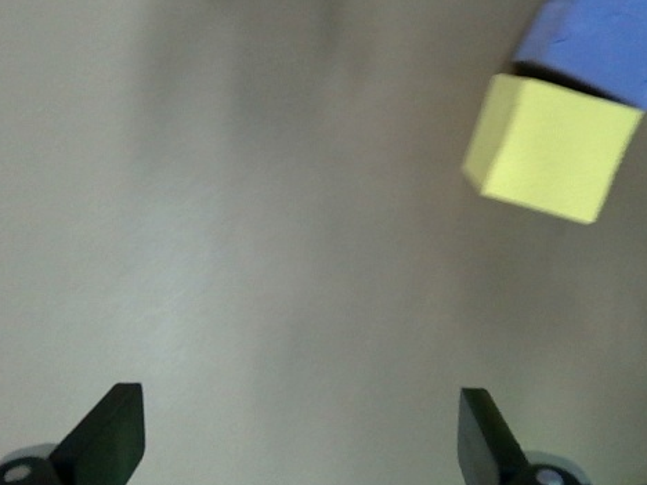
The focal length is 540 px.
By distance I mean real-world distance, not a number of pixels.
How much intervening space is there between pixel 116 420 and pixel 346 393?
0.28 meters

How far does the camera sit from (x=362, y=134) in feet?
1.06

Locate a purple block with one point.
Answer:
[621, 21]

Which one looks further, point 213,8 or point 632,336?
point 632,336

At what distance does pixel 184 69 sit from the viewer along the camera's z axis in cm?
30.9

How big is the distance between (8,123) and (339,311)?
23.8 cm

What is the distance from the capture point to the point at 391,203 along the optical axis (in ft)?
1.11

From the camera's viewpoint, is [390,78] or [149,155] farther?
[149,155]

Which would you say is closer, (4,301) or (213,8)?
(213,8)

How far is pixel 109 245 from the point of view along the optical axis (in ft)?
1.16

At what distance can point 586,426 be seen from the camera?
1.317 ft

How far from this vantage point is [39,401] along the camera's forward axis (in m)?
0.40

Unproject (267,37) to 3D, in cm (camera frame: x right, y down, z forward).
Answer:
(-3.2, -11.7, 30.1)

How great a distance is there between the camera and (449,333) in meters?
0.37

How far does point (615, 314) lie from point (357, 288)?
0.591 ft

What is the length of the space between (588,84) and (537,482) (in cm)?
21.6

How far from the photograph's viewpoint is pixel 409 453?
414 mm

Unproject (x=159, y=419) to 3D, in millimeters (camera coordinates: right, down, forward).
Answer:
(-121, 130, 405)
